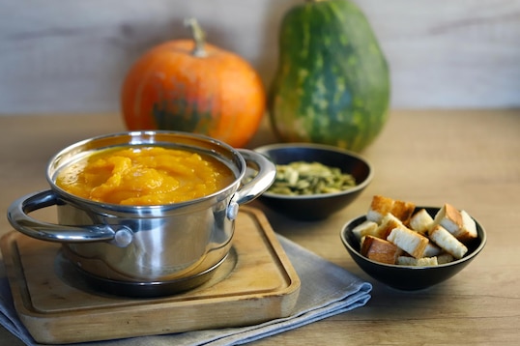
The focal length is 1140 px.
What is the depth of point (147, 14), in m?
1.433
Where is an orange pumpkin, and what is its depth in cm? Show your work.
Pixel: (194, 91)
Endpoints: (125, 79), (264, 102)
Apparent span = sqrt((264 - 125)**2 + (102 - 79)**2) = 141 px
Physical span ~ 15.7 cm
Depth = focal length * physical span / apparent span = 1140 * 15.7 / 141 = 126.9 cm
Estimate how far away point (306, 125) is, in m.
1.286
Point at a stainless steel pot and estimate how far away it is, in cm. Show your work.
Pixel: (145, 226)
Endpoints: (15, 228), (271, 184)
Apparent span = sqrt((271 - 15)**2 + (228 - 184)**2) = 260 px
Physical span ~ 21.1 cm
Depth = focal length * physical span / apparent span = 1140 * 21.1 / 260 = 92.5 cm
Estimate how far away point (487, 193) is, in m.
1.198
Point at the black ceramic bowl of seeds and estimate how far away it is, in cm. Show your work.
Pixel: (314, 179)
Endpoints: (262, 193), (372, 177)
Apparent span = sqrt((372 - 262)**2 + (193 - 177)**2) = 111 px
Physical span ~ 11.3 cm
Depth = focal length * physical span / apparent span = 1140 * 11.3 / 111 = 116.1 cm
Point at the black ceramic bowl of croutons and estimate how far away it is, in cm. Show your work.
Pixel: (410, 272)
Endpoints: (348, 252), (472, 260)
Apparent span = sqrt((472 - 348)**2 + (260 - 252)**2) = 124 px
Physical span ~ 10.5 cm
Depth = focal length * physical span / apparent span = 1140 * 10.5 / 124 = 96.5 cm
